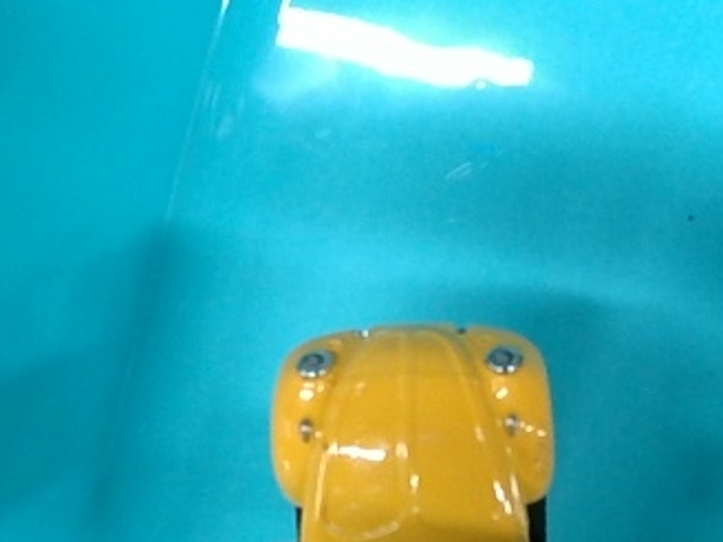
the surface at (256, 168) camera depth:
239 mm
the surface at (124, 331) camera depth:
243 mm
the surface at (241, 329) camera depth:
248 mm
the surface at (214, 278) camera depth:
246 mm
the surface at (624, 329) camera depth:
232 mm
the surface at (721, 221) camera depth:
223 mm
